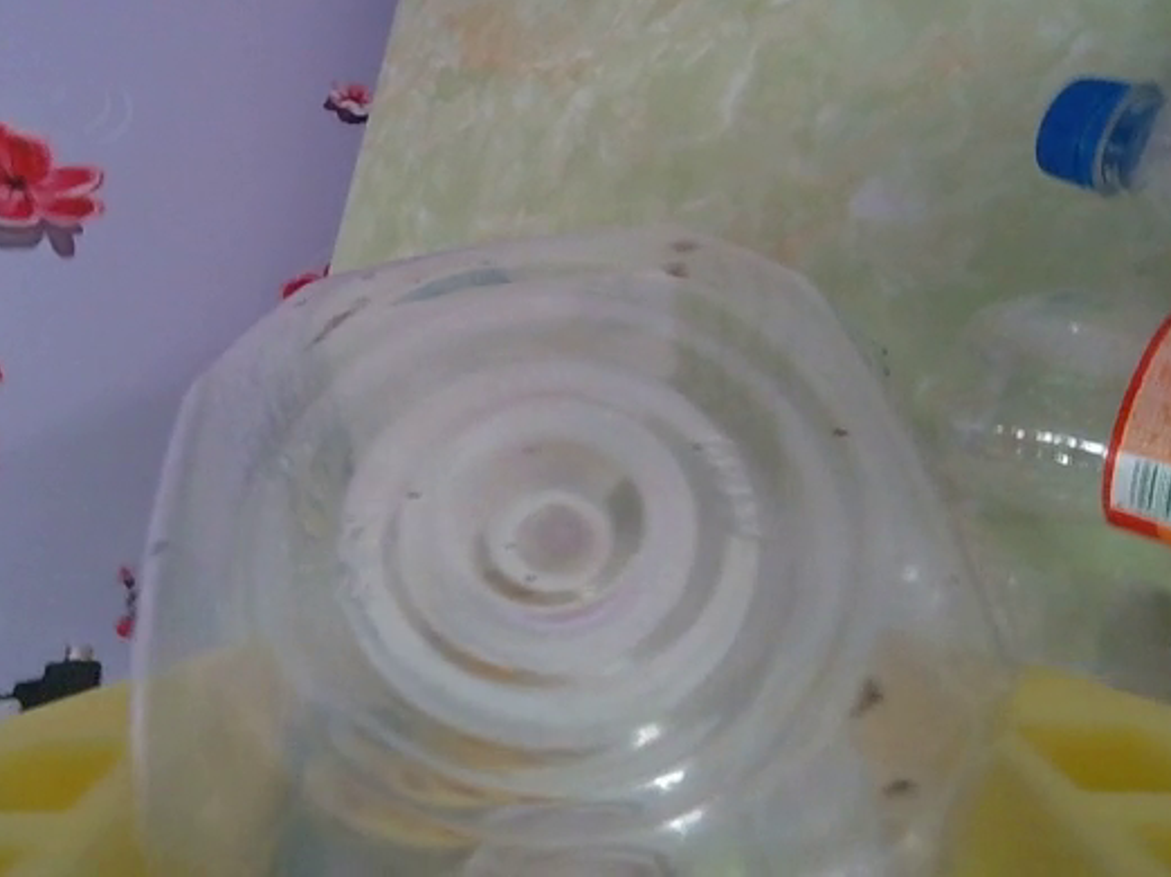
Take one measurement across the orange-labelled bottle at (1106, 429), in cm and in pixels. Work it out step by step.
True size ~ 5.6 cm
Edges: (1087, 518), (1133, 304)
Size in pixels = sqrt((1133 - 1087)**2 + (518 - 304)**2) = 219 px
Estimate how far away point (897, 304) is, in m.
0.319
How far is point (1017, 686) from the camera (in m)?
0.075
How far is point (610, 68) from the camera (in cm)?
48.0
